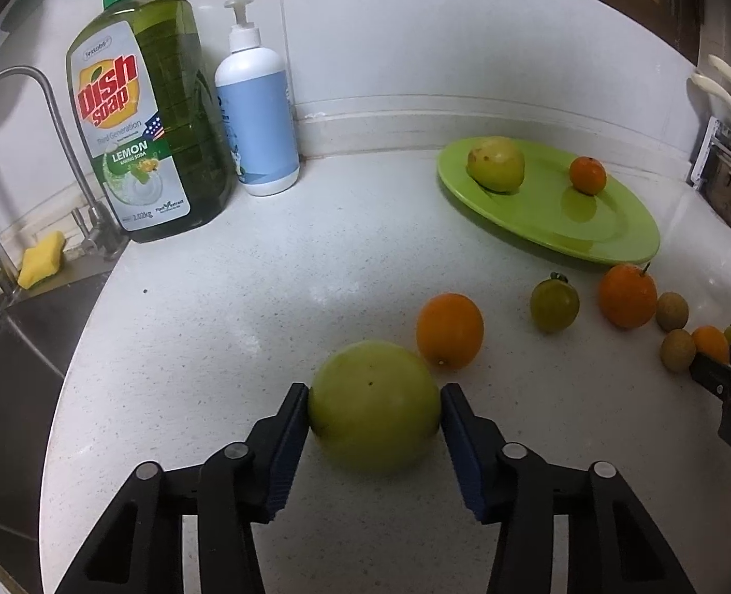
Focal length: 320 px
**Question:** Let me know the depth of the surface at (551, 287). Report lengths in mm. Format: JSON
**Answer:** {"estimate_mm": 146}

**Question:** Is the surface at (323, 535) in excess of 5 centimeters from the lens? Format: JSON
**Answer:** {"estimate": true}

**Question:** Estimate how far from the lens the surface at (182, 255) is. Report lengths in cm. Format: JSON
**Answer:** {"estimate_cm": 22.4}

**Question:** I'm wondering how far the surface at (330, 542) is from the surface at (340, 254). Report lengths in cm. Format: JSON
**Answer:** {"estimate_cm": 16.7}

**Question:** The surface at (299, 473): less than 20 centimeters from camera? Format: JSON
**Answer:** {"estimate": true}

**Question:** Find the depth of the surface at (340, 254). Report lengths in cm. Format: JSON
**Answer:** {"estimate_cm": 20.9}

